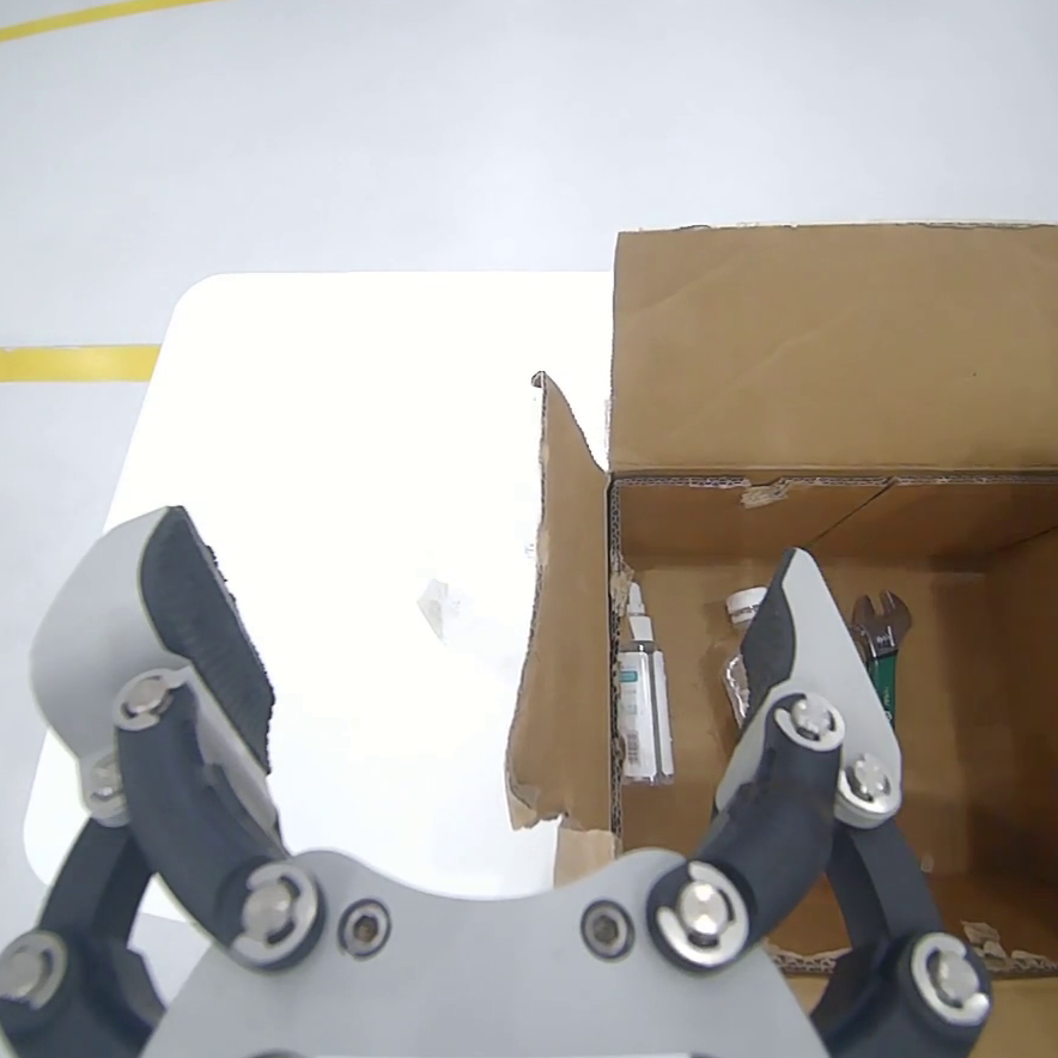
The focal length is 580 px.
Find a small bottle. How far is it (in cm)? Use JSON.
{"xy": [643, 676], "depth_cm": 39.9}
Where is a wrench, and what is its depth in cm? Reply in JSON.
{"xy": [877, 627], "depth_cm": 41.9}
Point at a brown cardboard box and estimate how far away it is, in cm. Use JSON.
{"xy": [968, 417], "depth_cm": 28.0}
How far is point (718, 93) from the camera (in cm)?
139.3
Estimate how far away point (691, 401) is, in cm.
29.8
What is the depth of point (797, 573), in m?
0.113
